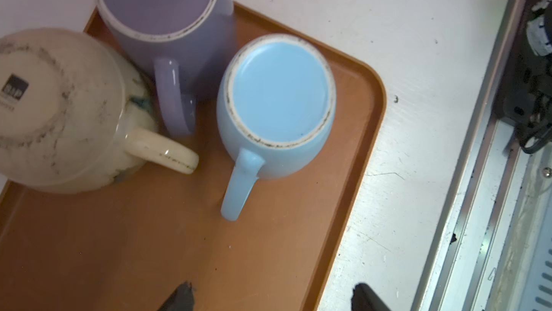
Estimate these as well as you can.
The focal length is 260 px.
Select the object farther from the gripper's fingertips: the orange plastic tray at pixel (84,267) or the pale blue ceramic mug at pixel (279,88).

the orange plastic tray

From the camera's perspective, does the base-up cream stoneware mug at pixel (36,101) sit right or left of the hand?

left

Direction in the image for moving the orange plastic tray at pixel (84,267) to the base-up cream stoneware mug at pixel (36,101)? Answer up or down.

up

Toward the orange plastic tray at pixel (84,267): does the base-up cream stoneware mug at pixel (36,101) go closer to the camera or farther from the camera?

farther

